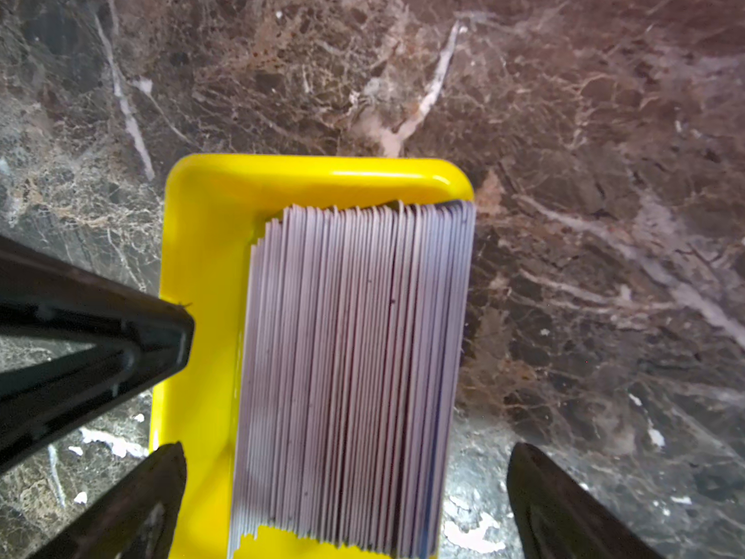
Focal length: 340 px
Operator: In this camera frame, is the bright yellow plastic tray seen at (228, 193) above or below where the gripper is pointing, i.e. should it move up or down?
Robot: up
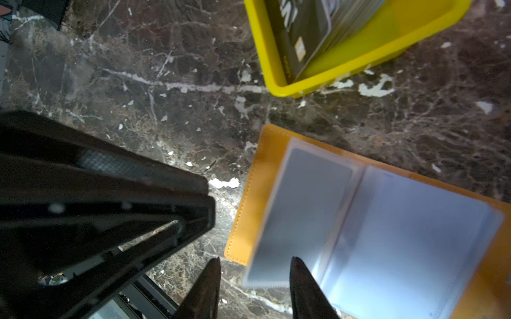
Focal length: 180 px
Operator: In this camera frame, is the yellow tray seen at (405, 21) above or below where the gripper is pointing, i.e. should it move up or down?
Robot: up
